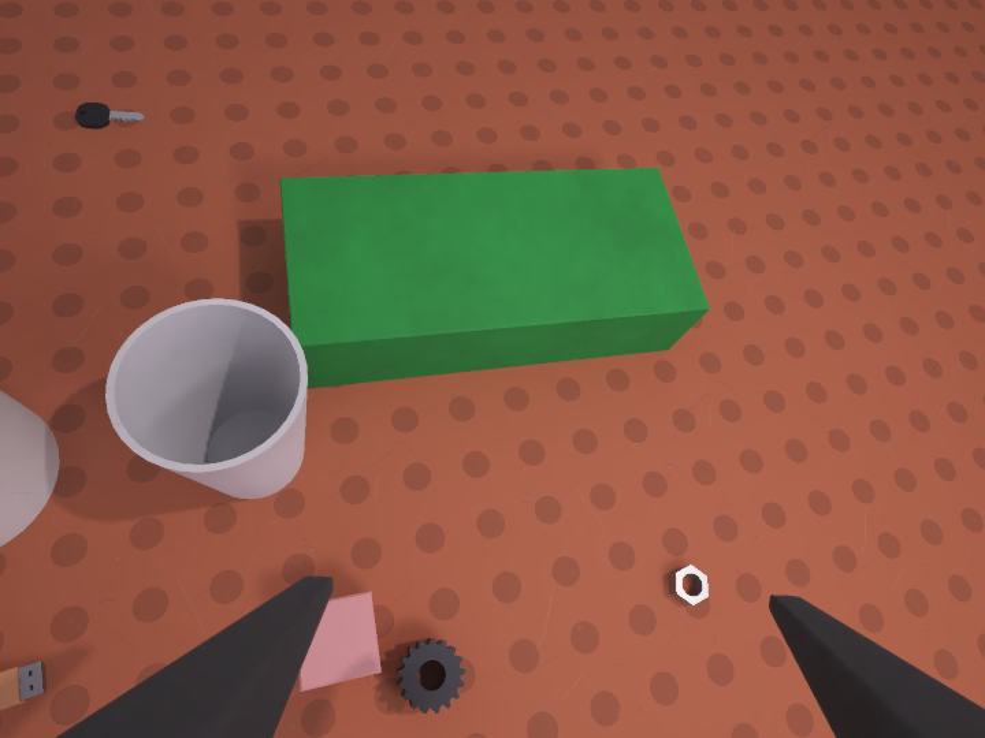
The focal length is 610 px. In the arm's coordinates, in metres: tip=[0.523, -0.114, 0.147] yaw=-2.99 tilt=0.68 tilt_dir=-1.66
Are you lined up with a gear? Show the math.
Gear: at (443, 682)
Spot straight below the gripper: (449, 618)
Error right in the picture ≈ -0.004 m
Error up in the picture ≈ -0.030 m
Picture right, in the arm's axes = (cos(yaw), sin(yaw)) = (cos(-2.99), sin(-2.99)) = (-0.989, -0.151)
Picture up, in the arm's axes = (-sin(yaw), cos(yaw)) = (0.151, -0.989)
Move = error right * picture right + error up * picture up = -0.004 * (-0.989, -0.151) + (-0.030) * (0.151, -0.989) = (-0.001, 0.030) m
Goal = tip + move = (0.523, -0.114) + (-0.001, 0.030) = (0.522, -0.084) m
Length of the move = sqrt((-0.001)^2 + 0.030^2) = 0.030 m
Lined up (within 0.02 m)? 0.030 >= 0.02, so no
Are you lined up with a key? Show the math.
Key: at (103, 115)
Spot straight below the gripper: (449, 618)
Error right in the picture ≈ -0.260 m
Error up in the picture ≈ 0.305 m
Picture right, in the arm's axes = (cos(yaw), sin(yaw)) = (cos(-2.99), sin(-2.99)) = (-0.989, -0.151)
Picture up, in the arm's axes = (-sin(yaw), cos(yaw)) = (0.151, -0.989)
Move = error right * picture right + error up * picture up = -0.260 * (-0.989, -0.151) + 0.305 * (0.151, -0.989) = (0.303, -0.262) m
Goal = tip + move = (0.523, -0.114) + (0.303, -0.262) = (0.826, -0.376) m
Length of the move = sqrt(0.303^2 + (-0.262)^2) = 0.401 m
Lined up (within 0.02 m)? 0.401 >= 0.02, so no
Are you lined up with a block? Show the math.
Block: at (342, 644)
Spot straight below the gripper: (449, 618)
Error right in the picture ≈ -0.054 m
Error up in the picture ≈ -0.014 m
Picture right, in the arm's axes = (cos(yaw), sin(yaw)) = (cos(-2.99), sin(-2.99)) = (-0.989, -0.151)
Picture up, in the arm's axes = (-sin(yaw), cos(yaw)) = (0.151, -0.989)
Move = error right * picture right + error up * picture up = -0.054 * (-0.989, -0.151) + (-0.014) * (0.151, -0.989) = (0.051, 0.022) m
Goal = tip + move = (0.523, -0.114) + (0.051, 0.022) = (0.574, -0.092) m
Length of the move = sqrt(0.051^2 + 0.022^2) = 0.056 m
Lined up (within 0.02 m)? 0.056 >= 0.02, so no
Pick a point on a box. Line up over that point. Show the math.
Box: at (482, 271)
Spot straight below the gripper: (449, 618)
Error right in the picture ≈ -0.002 m
Error up in the picture ≈ 0.184 m
Picture right, in the arm's axes = (cos(yaw), sin(yaw)) = (cos(-2.99), sin(-2.99)) = (-0.989, -0.151)
Picture up, in the arm's axes = (-sin(yaw), cos(yaw)) = (0.151, -0.989)
Move = error right * picture right + error up * picture up = -0.002 * (-0.989, -0.151) + 0.184 * (0.151, -0.989) = (0.030, -0.182) m
Goal = tip + move = (0.523, -0.114) + (0.030, -0.182) = (0.553, -0.296) m
Length of the move = sqrt(0.030^2 + (-0.182)^2) = 0.184 m
Lined up already (within 0.02 m)? 0.184 >= 0.02, so no
